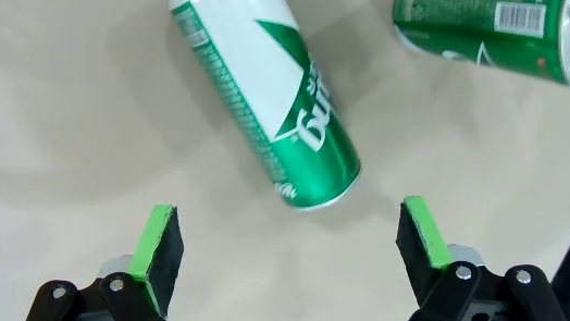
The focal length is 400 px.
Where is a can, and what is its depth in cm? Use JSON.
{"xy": [236, 20], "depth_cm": 17.0}
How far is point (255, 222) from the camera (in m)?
0.250
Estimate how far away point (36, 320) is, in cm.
7.1
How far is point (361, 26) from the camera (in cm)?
24.4
